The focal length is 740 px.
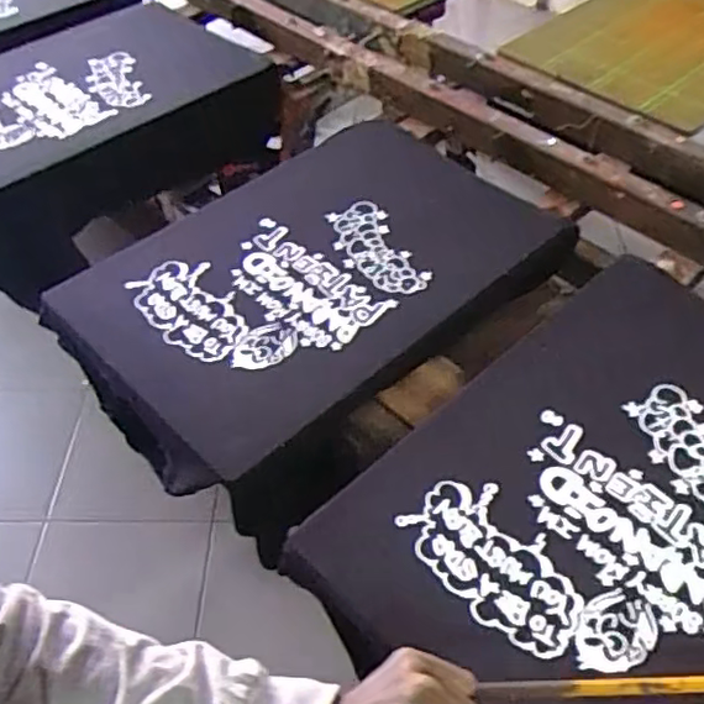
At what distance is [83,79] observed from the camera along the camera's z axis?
125.3cm

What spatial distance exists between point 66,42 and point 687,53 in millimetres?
1113

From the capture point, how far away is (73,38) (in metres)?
1.354

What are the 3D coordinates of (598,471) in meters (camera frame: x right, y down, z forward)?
(0.256, 0.124, 0.773)

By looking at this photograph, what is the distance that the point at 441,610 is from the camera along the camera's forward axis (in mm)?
689

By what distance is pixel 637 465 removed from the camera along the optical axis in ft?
2.545

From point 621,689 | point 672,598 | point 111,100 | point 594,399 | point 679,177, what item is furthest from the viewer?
point 111,100

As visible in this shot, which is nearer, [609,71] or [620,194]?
[620,194]

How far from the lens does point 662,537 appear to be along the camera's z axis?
723 millimetres

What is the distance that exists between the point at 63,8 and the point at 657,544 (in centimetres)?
142.1

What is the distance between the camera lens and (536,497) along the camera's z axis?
2.472 feet

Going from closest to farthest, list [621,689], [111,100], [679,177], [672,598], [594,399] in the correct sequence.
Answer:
1. [621,689]
2. [672,598]
3. [594,399]
4. [679,177]
5. [111,100]

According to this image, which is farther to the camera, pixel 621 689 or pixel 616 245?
pixel 616 245

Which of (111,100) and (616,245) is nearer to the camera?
(616,245)

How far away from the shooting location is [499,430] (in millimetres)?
815

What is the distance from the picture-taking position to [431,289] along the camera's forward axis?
95.4 cm

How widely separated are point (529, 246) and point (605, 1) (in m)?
0.796

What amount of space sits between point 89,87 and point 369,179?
516mm

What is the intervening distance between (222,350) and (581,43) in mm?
908

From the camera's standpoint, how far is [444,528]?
730mm

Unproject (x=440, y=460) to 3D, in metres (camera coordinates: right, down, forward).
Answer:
(0.093, 0.114, 0.787)

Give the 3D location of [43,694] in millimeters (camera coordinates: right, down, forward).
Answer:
(-176, 196, 424)

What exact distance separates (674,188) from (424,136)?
0.392m
